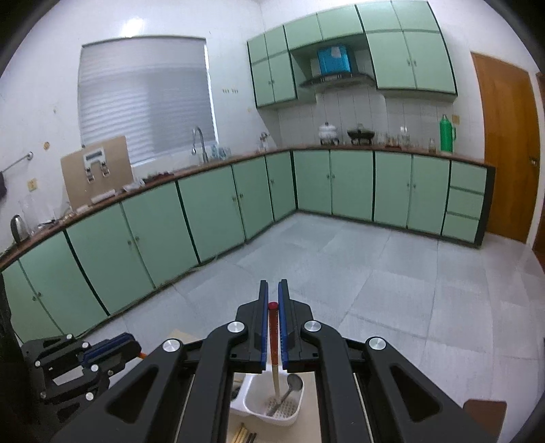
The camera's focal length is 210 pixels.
[request] From this vantage point, how far off is the spot at (106, 258)?
[reply] 104 cm
[request] How far apart are the spot at (346, 293) and the spot at (106, 258) in real space, point to point?
[reply] 157 cm
[request] What's the z-distance of the spot at (372, 348) from the camera?
[reply] 6 cm
[request] which of the spot at (155, 213) and the spot at (168, 121) does the camera see from farther away
[reply] the spot at (168, 121)
[request] What's the depth of the spot at (205, 169) in this frame?
[reply] 150 cm
